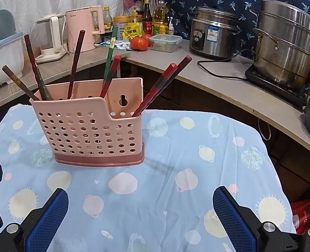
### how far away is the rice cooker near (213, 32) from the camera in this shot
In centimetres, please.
Depth: 73.6 centimetres.

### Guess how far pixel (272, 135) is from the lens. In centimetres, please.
Approximately 54.6 centimetres.

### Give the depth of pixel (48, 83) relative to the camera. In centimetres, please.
Maybe 54.8 centimetres.

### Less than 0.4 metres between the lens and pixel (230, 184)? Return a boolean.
true

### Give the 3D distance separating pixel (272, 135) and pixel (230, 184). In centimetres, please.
Roughly 39.1 centimetres.

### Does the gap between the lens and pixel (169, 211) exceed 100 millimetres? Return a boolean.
true

